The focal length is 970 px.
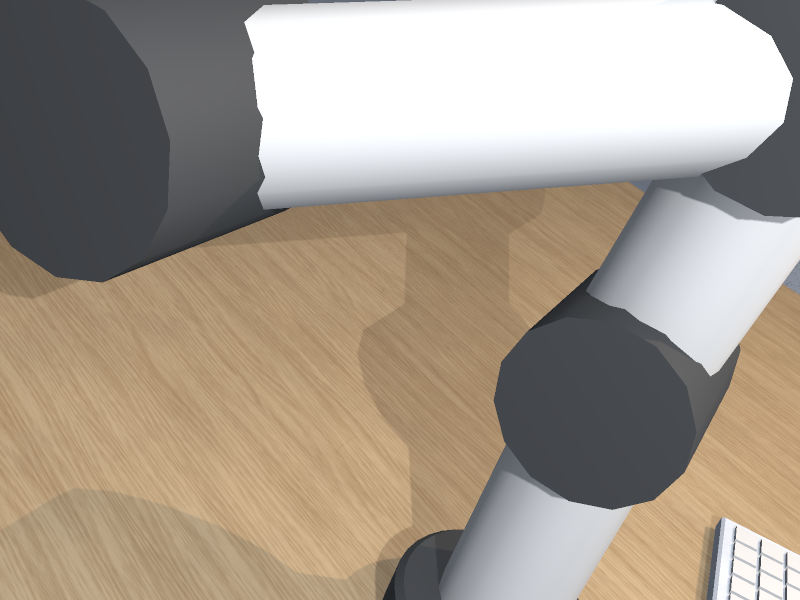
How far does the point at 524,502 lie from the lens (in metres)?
0.456

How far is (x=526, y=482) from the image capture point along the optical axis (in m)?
0.454

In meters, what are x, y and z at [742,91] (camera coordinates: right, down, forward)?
(0.116, -0.071, 0.329)

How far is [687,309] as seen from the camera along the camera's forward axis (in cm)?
38.9

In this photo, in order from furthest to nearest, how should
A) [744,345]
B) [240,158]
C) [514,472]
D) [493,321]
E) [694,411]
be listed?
[744,345]
[493,321]
[514,472]
[694,411]
[240,158]

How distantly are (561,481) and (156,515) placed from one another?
244 millimetres

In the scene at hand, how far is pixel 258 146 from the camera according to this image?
0.297 meters

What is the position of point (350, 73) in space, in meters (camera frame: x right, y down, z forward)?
(-0.015, -0.070, 0.300)

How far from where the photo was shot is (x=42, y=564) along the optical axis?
0.493 m

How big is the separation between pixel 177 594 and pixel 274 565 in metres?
0.060

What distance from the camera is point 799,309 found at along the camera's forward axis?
44.45 inches

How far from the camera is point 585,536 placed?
0.454m

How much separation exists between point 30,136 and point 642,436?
260 mm

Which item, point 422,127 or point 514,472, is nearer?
point 422,127

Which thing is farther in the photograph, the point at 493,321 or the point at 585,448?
the point at 493,321

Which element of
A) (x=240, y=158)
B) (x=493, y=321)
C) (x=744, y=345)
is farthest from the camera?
(x=744, y=345)

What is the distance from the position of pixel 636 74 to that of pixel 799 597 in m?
0.462

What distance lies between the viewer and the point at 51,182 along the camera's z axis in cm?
28.7

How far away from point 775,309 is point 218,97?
95.9cm

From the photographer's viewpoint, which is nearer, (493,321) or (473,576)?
(473,576)

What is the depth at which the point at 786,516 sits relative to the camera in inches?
29.60

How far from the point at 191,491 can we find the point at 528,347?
0.255 m

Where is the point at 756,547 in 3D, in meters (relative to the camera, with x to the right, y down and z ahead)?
(0.249, 0.173, 0.674)
